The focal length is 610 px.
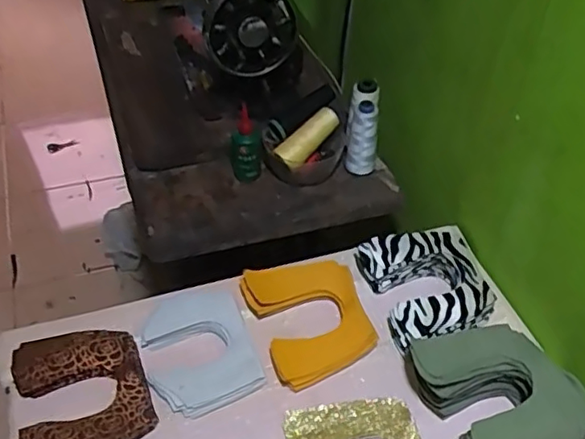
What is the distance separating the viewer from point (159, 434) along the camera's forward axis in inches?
25.28

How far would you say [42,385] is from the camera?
2.167 ft

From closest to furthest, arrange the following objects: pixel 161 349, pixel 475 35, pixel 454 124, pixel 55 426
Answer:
pixel 55 426
pixel 161 349
pixel 475 35
pixel 454 124

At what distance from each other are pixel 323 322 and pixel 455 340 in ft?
0.599

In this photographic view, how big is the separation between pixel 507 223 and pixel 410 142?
24.8 cm

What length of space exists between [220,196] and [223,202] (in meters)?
0.014

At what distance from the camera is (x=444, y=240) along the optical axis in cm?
78.2

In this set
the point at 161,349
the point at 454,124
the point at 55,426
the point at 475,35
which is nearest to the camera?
the point at 55,426

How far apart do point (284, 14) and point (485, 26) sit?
12.90 inches

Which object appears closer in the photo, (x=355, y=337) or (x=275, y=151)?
(x=355, y=337)

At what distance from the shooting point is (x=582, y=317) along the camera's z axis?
25.24 inches

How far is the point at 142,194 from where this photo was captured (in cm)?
93.1

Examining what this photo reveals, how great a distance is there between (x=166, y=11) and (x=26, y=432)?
0.966 m

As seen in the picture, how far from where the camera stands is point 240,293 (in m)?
0.756

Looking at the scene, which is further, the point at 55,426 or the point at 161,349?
the point at 161,349

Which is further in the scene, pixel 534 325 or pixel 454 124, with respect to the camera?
pixel 454 124

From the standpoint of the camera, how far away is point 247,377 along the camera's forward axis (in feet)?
2.226

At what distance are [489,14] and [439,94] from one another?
15.1 centimetres

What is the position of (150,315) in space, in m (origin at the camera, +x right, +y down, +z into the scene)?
(-0.170, 0.117, 0.734)

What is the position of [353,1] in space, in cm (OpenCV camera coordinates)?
(10.2, -35.5, 105.3)

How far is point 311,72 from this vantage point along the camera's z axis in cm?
113.7

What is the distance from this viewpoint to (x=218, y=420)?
2.148 feet

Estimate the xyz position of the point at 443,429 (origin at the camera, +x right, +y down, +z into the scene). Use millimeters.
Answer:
(167, 231, 641)
